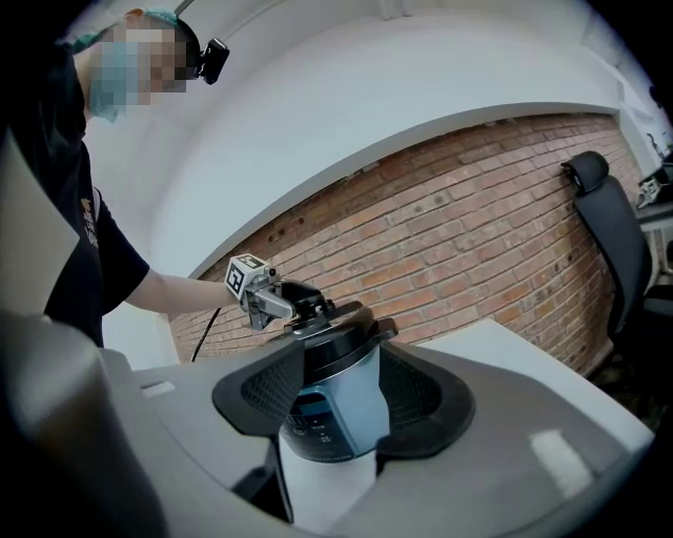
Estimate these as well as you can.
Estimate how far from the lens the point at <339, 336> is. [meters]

0.196 m.

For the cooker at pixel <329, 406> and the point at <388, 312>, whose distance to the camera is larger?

The point at <388, 312>.

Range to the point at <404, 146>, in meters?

0.478 m.

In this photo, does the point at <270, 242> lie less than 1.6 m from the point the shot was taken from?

Yes.

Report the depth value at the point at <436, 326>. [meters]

0.482 m.

